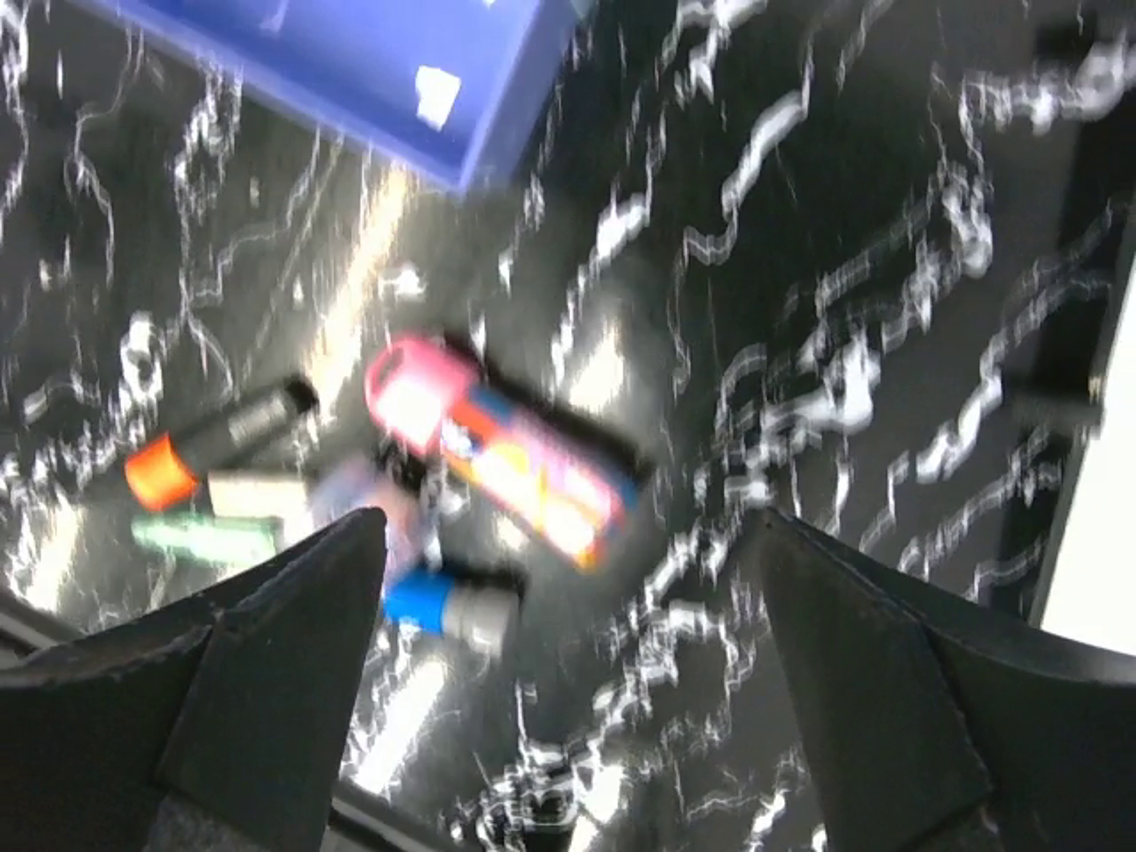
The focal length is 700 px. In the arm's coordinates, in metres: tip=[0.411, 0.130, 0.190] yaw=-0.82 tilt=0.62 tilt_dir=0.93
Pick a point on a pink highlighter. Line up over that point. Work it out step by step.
Pink highlighter: pixel (428, 394)
Going straight down, the gripper lands at: (620, 375)
Error right in the picture: about -0.080 m
Error up in the picture: about -0.003 m
Picture right, in the arm's axes = (cos(yaw), sin(yaw)) = (cos(-0.82), sin(-0.82)) = (0.682, -0.731)
Picture up, in the arm's axes = (-sin(yaw), cos(yaw)) = (0.731, 0.682)
Move = error right * picture right + error up * picture up = -0.080 * (0.682, -0.731) + (-0.003) * (0.731, 0.682) = (-0.057, 0.056) m
Target = tip + move = (0.411, 0.130) + (-0.057, 0.056) = (0.354, 0.186) m
Length of the move = sqrt((-0.057)^2 + 0.056^2) = 0.080 m
Lined up to begin with (within 0.02 m)? 0.080 >= 0.02, so no
